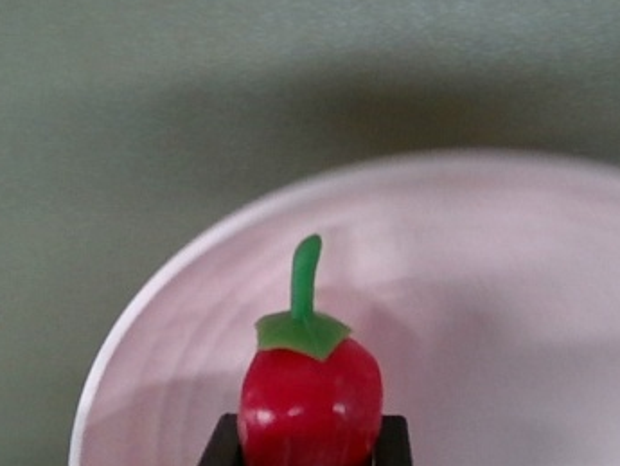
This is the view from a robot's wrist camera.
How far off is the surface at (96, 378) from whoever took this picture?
166 mm
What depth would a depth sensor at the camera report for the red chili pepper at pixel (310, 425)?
131 mm
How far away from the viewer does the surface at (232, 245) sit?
158 mm
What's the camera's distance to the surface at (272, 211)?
145 mm
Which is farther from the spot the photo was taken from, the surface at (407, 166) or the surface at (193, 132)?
the surface at (193, 132)
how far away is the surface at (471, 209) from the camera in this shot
156 mm
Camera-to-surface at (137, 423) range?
175 mm
